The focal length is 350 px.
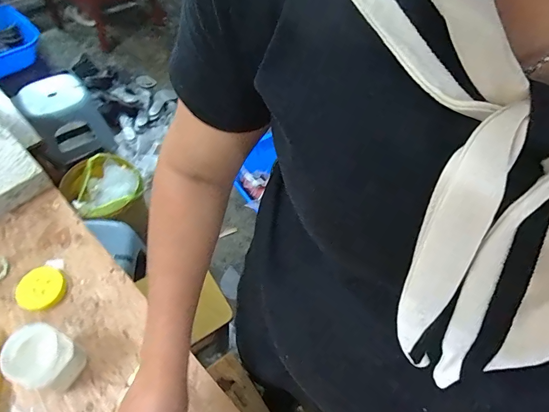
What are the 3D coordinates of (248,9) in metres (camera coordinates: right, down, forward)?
(-0.014, -0.104, 0.180)

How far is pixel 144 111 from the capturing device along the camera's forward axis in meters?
1.72

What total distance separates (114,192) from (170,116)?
0.74 metres

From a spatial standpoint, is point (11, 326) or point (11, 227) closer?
point (11, 326)

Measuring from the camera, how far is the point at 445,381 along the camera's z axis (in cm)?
19.9

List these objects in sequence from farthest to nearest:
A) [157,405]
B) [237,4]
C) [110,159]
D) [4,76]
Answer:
[4,76] > [110,159] > [157,405] > [237,4]

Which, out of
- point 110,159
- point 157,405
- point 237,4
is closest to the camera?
point 237,4

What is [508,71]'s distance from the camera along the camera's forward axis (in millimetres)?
126

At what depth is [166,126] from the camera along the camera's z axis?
175.7 cm

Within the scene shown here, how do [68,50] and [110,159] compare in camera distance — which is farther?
[68,50]

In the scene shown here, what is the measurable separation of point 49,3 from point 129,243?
80.23 inches

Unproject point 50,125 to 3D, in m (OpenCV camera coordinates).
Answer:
(-0.957, -0.347, 1.438)

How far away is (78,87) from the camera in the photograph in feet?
4.92

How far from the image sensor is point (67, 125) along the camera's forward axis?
5.112 ft

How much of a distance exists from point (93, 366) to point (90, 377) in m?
0.01

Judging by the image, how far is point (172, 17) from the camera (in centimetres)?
235.4

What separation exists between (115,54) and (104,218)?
134.0 centimetres

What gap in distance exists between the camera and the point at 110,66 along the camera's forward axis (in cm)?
188.5

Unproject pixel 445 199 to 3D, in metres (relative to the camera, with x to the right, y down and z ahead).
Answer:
(0.066, -0.003, 0.141)

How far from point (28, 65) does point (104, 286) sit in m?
2.05

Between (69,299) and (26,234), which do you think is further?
(26,234)

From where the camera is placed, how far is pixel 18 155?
2.221 ft

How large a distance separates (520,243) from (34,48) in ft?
8.43
